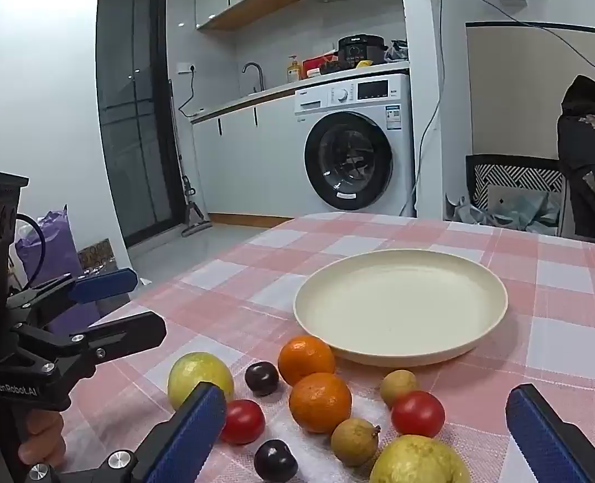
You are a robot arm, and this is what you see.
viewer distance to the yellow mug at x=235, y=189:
No yellow mug in view.
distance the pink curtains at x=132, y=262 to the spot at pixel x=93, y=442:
Pink curtains not visible.
